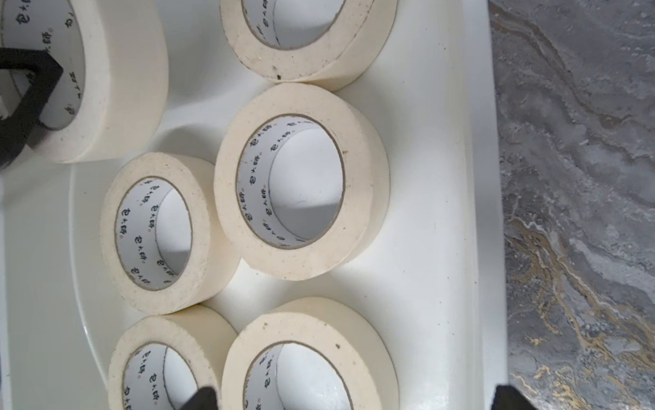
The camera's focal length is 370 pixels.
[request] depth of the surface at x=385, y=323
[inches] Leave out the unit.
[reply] 9.6
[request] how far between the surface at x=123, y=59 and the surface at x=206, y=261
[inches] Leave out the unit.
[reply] 5.1
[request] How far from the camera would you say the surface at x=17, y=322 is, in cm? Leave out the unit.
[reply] 29.3
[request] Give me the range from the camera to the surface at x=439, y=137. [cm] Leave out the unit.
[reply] 22.8
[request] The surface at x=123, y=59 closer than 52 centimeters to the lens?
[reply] yes
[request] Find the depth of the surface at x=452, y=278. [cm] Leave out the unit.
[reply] 22.4
